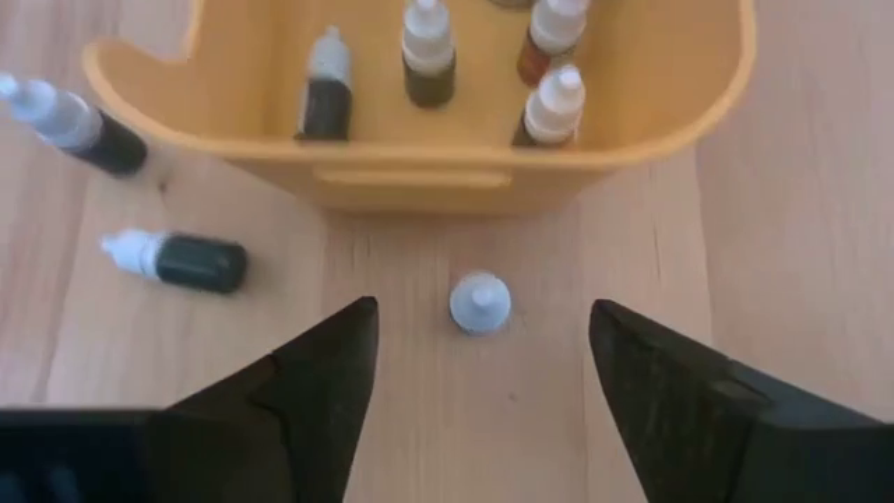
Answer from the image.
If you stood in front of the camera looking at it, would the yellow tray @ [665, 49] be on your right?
No.
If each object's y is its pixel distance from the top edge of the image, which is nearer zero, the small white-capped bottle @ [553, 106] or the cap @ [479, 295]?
The small white-capped bottle.
